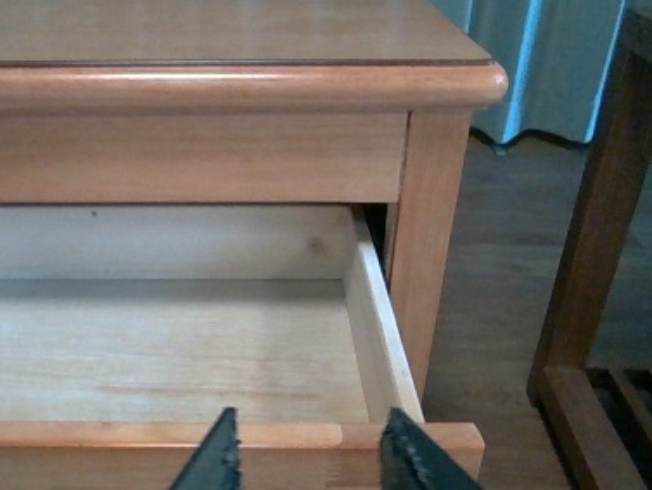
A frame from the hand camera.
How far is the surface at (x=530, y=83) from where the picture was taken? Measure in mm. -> 1724 millimetres or so.
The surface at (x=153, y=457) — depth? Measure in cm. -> 26.3 centimetres, roughly.
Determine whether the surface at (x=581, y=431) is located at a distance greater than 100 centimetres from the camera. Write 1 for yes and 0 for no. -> 0
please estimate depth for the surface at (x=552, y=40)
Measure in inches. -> It's roughly 65.3 inches from the lens.
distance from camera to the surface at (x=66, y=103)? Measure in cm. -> That's 38.2 centimetres.
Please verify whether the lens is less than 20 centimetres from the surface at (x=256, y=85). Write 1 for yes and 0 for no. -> 0
